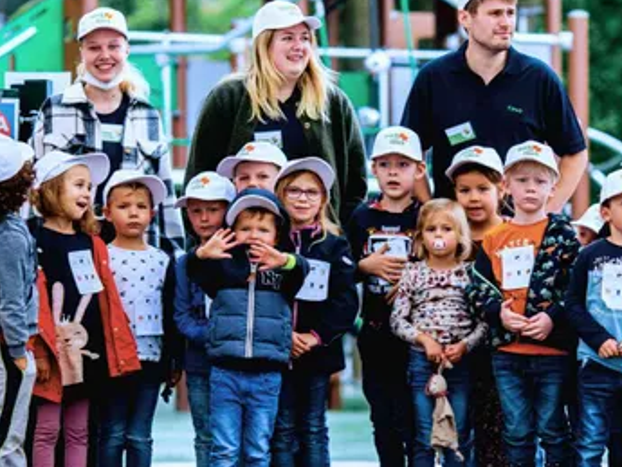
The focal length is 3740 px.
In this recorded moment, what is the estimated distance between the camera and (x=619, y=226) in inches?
631

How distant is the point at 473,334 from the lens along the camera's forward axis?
1635cm

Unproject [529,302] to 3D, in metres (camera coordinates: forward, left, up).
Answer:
(16.16, -0.94, -0.30)

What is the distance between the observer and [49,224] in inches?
639

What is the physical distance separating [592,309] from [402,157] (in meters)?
1.22

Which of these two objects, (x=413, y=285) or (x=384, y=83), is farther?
(x=384, y=83)

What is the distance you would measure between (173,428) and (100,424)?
15326 millimetres

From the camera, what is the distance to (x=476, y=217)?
1670 cm

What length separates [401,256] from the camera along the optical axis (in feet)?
54.7

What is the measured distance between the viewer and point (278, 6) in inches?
662

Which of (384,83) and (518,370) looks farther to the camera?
(384,83)

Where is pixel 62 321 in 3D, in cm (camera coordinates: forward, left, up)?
(1609, 107, -38)

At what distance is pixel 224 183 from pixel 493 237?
1199 mm

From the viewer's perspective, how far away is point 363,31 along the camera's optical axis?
41001 millimetres

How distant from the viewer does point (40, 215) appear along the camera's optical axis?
53.6 ft

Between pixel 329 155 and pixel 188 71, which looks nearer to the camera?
pixel 329 155

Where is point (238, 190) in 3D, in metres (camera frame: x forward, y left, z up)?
(16.50, 0.32, 0.19)

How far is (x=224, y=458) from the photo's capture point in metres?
15.7

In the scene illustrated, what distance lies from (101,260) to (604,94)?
33548mm

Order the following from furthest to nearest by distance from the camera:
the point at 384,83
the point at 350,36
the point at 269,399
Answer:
the point at 350,36
the point at 384,83
the point at 269,399

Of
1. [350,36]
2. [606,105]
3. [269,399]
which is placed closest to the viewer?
[269,399]

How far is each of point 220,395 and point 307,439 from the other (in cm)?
63

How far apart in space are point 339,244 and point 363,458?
908 centimetres
